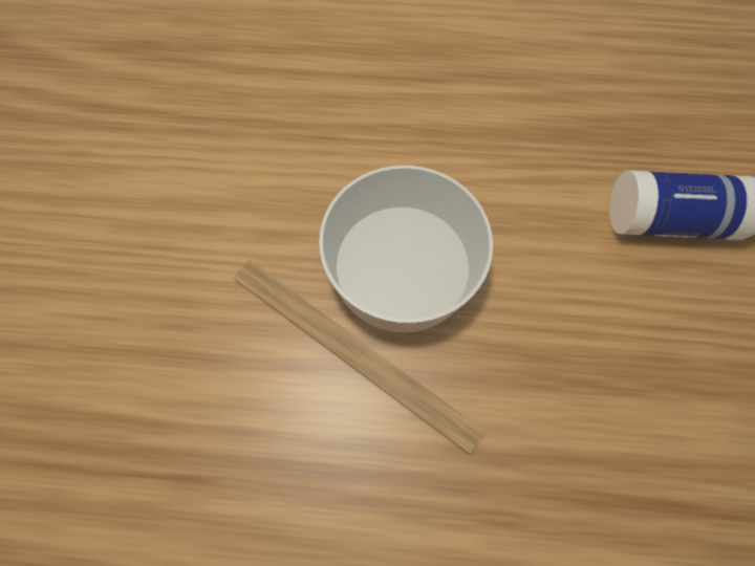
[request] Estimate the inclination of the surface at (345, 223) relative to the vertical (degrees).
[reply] 9
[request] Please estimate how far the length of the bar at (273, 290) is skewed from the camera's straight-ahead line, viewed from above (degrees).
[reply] 55
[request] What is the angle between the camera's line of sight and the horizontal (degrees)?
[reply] 69
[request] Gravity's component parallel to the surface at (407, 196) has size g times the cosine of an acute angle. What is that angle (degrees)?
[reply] 9
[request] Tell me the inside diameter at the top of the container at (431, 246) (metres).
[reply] 0.124
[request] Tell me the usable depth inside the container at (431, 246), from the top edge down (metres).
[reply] 0.050
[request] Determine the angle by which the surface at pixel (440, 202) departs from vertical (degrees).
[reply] 8
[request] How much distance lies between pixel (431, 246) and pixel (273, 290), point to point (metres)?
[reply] 0.137
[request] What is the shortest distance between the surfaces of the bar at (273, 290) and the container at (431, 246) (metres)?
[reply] 0.015
